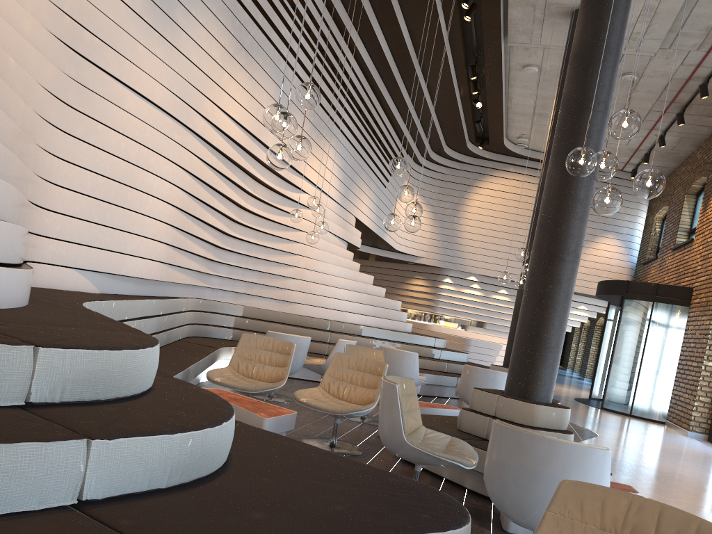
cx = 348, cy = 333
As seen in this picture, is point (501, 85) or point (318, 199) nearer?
point (318, 199)

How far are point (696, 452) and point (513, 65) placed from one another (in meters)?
7.44

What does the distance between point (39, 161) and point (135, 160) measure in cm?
116

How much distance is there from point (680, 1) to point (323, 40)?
485 cm

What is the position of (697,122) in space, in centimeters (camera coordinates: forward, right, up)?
(1245, 707, 429)

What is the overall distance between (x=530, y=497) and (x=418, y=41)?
9411 millimetres

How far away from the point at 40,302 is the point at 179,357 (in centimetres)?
304

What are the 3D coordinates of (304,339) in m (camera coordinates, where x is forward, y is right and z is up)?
(6.75, -0.49, -0.07)

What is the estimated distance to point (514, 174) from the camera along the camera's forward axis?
16.7 metres

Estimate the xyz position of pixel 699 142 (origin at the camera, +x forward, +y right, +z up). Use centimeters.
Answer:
(1357, 775, 422)

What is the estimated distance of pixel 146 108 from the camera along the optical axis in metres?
4.98

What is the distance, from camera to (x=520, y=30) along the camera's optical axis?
9813 millimetres

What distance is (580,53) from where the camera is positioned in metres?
4.71

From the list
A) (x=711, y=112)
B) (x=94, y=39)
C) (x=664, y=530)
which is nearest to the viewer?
(x=664, y=530)

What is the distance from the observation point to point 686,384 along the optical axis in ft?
37.6

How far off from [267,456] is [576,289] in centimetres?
1605

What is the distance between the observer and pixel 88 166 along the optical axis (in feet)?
14.6

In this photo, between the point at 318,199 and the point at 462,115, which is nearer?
the point at 318,199

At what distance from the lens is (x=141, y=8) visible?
4.68 metres

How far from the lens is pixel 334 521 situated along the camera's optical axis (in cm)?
177

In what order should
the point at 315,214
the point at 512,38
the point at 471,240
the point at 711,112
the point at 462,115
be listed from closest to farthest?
1. the point at 315,214
2. the point at 512,38
3. the point at 711,112
4. the point at 462,115
5. the point at 471,240

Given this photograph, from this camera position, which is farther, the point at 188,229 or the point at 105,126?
the point at 188,229

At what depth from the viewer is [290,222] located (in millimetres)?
8924
